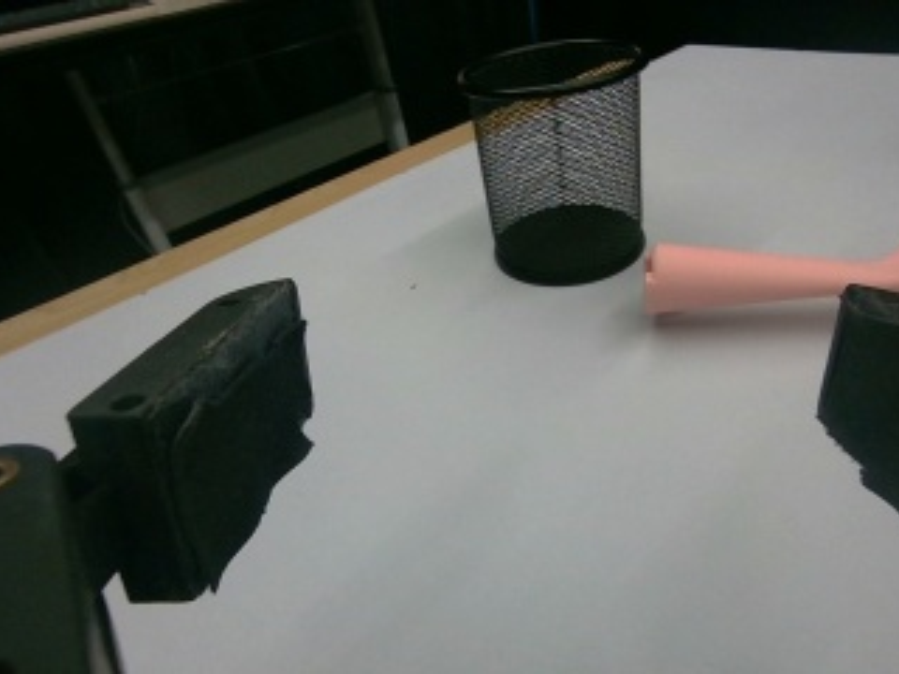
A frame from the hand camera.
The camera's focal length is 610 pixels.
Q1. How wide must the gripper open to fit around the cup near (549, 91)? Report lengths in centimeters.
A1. I'd say 7.6 centimeters.

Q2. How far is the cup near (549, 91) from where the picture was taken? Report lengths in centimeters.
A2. About 24.9 centimeters.

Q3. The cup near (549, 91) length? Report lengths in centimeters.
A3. Somewhere around 12.6 centimeters.

